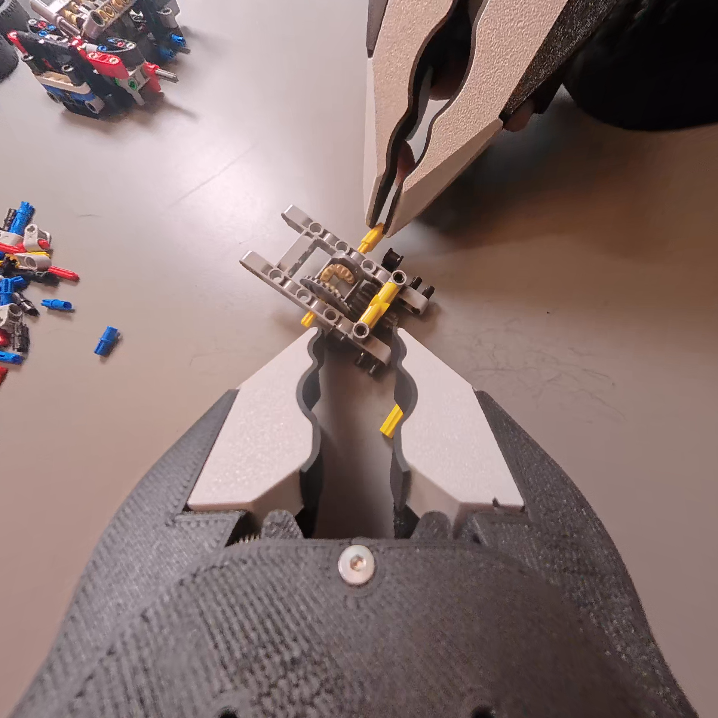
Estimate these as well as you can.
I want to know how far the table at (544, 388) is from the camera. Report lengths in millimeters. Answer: The camera is 147 mm from the table at (544, 388).
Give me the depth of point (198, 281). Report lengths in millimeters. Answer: Roughly 171 mm from the viewpoint.
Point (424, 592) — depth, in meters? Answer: The depth is 0.047 m.
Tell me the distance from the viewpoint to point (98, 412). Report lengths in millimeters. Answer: It's roughly 151 mm from the lens.
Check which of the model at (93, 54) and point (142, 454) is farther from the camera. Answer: The model at (93, 54) is deeper.
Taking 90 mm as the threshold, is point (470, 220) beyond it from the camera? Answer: Yes
